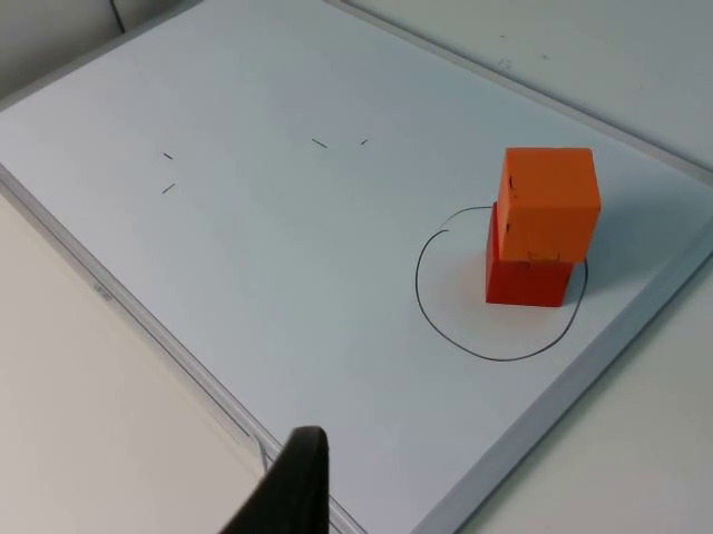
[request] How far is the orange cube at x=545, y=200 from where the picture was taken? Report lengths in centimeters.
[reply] 38.9 cm
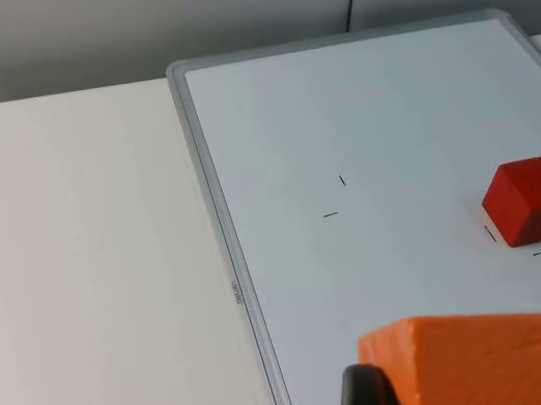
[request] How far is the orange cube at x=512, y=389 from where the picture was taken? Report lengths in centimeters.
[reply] 10.0 cm
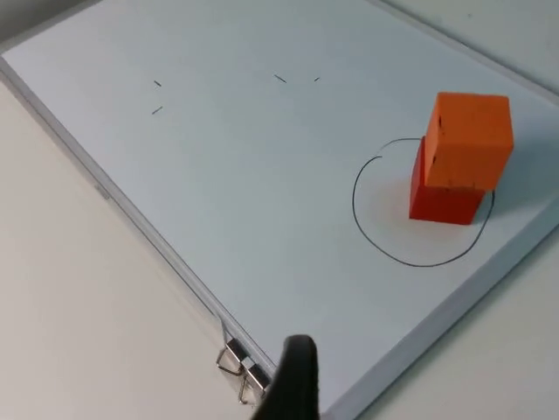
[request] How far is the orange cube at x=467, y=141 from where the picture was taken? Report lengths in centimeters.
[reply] 37.1 cm
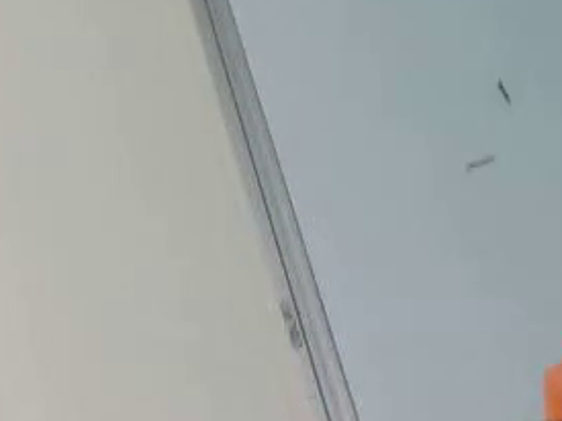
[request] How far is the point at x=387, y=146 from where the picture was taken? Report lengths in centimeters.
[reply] 53.2 cm
